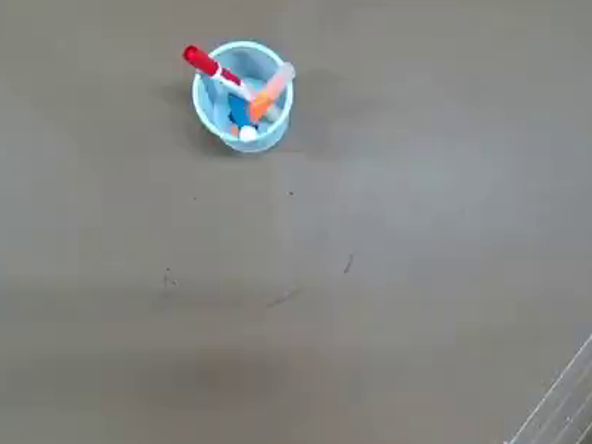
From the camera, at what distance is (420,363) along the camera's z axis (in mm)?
609

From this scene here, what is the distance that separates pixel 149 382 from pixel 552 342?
0.441 metres

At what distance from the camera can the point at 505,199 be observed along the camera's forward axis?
0.610m

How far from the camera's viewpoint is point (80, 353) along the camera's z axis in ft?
2.032

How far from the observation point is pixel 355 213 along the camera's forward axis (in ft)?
2.016

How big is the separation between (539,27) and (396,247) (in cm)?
28.2

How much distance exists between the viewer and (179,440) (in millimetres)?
615

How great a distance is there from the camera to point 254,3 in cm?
62.2

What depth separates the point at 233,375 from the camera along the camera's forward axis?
614mm

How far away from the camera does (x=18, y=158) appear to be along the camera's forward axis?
62.6cm

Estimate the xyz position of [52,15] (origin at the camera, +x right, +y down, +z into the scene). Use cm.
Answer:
(-25.9, -22.0, 62.8)

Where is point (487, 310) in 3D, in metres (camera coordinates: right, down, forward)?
(0.208, 0.096, 0.608)

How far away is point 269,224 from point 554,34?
0.368m

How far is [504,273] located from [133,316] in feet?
1.323

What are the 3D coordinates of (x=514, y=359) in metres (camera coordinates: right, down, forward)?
(0.238, 0.150, 0.606)

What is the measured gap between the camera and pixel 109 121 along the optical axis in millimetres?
624

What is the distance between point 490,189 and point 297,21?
0.274 m

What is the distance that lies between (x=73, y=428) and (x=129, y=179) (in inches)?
10.97
